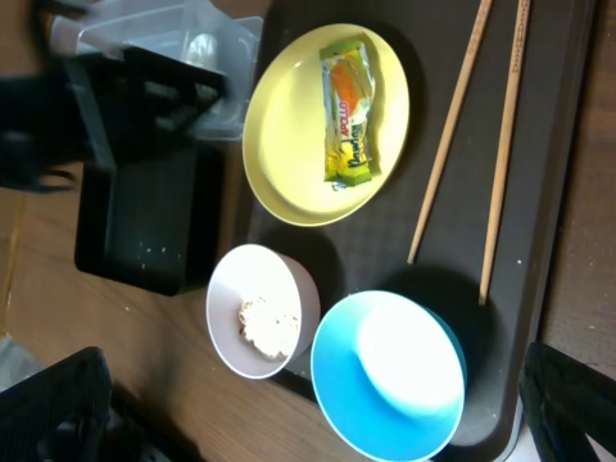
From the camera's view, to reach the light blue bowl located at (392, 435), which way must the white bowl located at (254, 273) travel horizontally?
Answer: Right
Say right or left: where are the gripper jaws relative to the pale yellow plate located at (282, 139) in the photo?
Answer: Right
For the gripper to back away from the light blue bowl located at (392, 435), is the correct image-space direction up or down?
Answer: Up
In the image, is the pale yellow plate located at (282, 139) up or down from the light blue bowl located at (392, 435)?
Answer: Up
